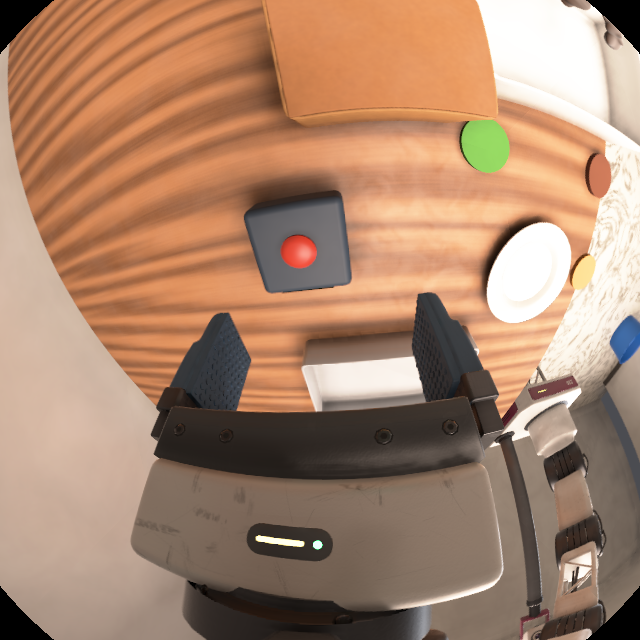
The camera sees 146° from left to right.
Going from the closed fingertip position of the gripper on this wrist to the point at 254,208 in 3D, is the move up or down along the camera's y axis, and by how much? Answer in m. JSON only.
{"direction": "up", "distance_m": 0.116}

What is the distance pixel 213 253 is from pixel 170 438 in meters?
0.280

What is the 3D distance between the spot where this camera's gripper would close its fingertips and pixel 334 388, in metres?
0.351

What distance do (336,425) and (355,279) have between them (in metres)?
0.267

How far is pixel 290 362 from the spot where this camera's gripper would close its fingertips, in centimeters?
30.3

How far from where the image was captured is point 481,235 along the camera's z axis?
0.258 metres

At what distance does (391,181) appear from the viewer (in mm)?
232

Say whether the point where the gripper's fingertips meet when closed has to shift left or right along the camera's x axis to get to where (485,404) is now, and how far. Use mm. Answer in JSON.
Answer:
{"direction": "right", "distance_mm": 49}

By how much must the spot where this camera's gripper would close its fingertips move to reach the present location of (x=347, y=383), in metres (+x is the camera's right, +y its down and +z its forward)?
(0.048, 0.110, 0.316)

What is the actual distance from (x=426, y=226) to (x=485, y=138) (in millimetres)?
132

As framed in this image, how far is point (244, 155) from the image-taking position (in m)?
0.219

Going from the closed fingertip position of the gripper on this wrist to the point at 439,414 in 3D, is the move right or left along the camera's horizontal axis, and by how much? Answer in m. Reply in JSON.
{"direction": "right", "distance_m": 0.029}

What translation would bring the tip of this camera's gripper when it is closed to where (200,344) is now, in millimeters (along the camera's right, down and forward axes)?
(-58, 6, -24)

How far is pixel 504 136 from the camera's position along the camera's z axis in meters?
0.170

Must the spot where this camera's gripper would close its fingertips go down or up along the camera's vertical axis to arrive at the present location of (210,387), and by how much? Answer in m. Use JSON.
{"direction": "down", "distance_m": 0.024}

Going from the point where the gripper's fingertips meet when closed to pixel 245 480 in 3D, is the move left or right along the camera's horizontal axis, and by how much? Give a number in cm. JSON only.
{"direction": "left", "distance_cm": 2.1}

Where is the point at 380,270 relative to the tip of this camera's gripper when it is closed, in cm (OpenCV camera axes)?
(7.3, -6.7, 17.2)

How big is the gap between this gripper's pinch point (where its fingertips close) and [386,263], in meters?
0.198

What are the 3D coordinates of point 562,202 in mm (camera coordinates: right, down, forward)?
(336, -163, 202)

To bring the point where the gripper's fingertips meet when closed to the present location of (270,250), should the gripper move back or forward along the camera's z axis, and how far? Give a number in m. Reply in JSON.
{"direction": "forward", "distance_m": 0.114}
